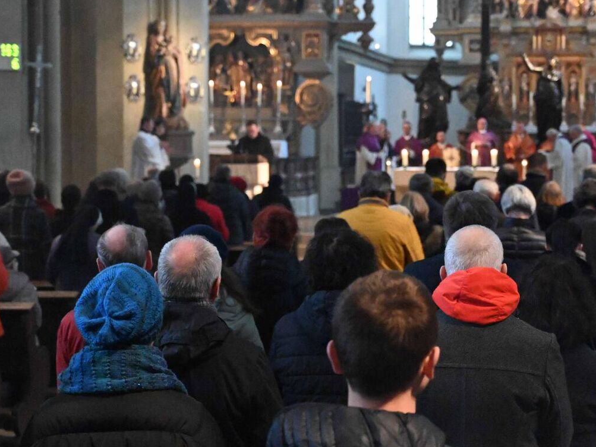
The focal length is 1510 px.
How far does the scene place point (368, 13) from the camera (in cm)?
3079

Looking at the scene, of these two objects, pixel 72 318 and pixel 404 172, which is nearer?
pixel 72 318

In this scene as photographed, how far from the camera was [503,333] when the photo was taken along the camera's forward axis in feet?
12.8

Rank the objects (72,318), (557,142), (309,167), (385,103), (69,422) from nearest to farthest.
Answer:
(69,422), (72,318), (557,142), (309,167), (385,103)

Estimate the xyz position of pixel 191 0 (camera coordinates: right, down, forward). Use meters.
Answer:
(-1.59, -3.32, 22.57)

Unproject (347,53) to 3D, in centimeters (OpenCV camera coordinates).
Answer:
(116, -399, 3546)

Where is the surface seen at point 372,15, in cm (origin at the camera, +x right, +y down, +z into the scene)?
(181, -509, 3675)

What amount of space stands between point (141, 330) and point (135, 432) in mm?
248

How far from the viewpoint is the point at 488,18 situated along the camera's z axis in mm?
19948

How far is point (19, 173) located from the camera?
10072 mm

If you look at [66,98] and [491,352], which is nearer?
[491,352]

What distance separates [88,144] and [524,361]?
17.0 meters

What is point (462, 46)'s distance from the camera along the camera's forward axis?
37.8m

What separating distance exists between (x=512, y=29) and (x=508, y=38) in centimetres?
24

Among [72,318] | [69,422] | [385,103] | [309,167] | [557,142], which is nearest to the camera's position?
[69,422]

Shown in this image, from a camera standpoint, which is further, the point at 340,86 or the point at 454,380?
the point at 340,86

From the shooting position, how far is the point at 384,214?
8191mm

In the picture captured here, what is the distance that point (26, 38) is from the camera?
52.9 feet

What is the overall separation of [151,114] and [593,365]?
1661cm

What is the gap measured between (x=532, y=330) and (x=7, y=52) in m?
12.6

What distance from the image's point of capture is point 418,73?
138 feet

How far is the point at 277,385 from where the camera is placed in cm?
438

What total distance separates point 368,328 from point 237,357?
5.58 ft
